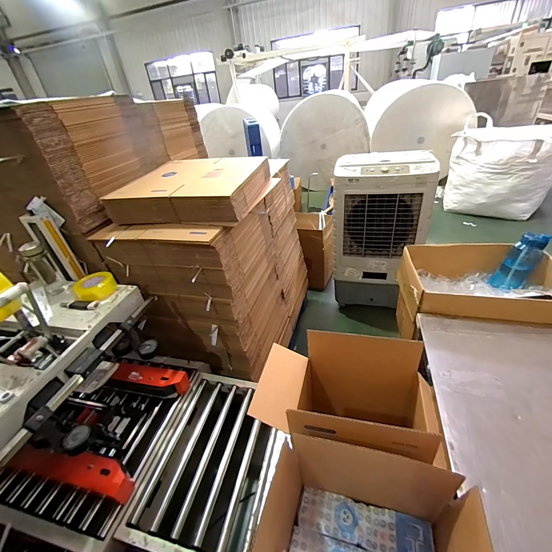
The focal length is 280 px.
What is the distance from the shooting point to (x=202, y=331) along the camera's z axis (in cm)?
141.8

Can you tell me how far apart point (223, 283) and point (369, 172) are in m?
1.272

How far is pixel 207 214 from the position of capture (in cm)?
113.4

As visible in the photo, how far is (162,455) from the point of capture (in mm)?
1134

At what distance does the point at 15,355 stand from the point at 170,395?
2.019 ft

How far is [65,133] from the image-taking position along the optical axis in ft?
3.631

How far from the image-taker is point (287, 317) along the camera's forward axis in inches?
81.39

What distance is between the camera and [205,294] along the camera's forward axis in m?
1.224

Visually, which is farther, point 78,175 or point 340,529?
point 78,175

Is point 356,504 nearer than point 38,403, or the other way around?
point 356,504

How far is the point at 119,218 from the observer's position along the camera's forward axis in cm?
127.6

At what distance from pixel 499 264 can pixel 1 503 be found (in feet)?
8.026

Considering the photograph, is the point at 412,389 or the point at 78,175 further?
the point at 78,175

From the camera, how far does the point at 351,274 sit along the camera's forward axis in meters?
2.296

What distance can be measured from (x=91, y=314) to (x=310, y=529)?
3.426 feet

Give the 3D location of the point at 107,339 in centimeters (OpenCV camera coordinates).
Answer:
(-63.8, 23.9, 104.9)

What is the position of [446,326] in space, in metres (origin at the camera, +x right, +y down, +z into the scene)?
(0.654, 0.194, 1.054)

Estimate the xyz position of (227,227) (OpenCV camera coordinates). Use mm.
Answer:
(-205, -206, 1173)

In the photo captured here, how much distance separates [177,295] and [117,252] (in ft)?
1.050

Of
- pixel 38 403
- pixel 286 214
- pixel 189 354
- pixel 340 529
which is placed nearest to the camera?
pixel 340 529

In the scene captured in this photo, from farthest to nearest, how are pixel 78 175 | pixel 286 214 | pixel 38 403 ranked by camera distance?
pixel 286 214 → pixel 78 175 → pixel 38 403

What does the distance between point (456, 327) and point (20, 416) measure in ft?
4.835

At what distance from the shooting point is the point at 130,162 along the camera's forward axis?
4.859ft
